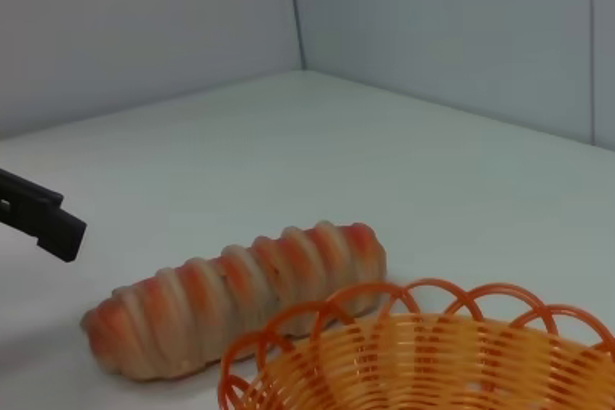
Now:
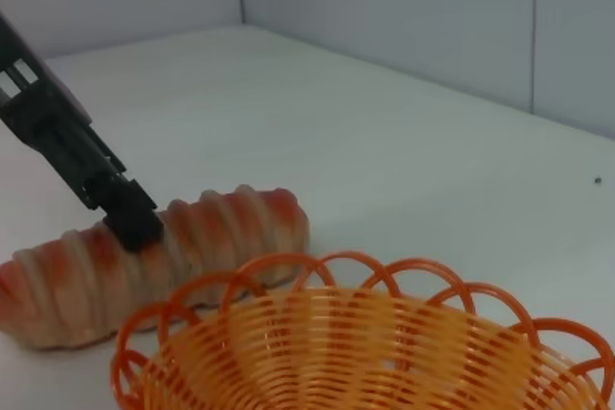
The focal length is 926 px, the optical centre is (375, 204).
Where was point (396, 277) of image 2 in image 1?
[478, 302]
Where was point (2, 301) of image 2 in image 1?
[105, 336]
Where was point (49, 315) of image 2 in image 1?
[150, 347]
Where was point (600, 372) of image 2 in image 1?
out of view
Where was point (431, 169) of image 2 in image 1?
[499, 202]
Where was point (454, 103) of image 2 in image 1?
[516, 138]
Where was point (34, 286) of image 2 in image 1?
[135, 320]
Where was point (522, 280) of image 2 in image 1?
[597, 305]
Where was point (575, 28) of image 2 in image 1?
out of view
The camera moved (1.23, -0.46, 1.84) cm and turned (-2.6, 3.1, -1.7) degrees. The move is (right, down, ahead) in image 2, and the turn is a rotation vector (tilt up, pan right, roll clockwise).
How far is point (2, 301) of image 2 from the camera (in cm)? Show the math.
Match in image 1: (105, 336)
Lens distortion: small
Corrected for the turn = (105, 336) rotated by (2.6, -3.1, 1.7) degrees = (48, 286)
Disparity in x = 48 - 2 = 46 px
Pixels from centre = 48 - 375 = -327 px
Depth = (focal length * move right - pixels from centre * move ahead) / disparity = (926 * 1.23 - (-327) * 1.84) / 46 = (1138.98 - (-601.68)) / 46 = 1740.66 / 46 = 37.8 cm
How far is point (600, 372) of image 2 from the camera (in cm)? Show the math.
Match in image 1: out of view, so can't triangulate
Estimated depth ≈ 35.5 cm
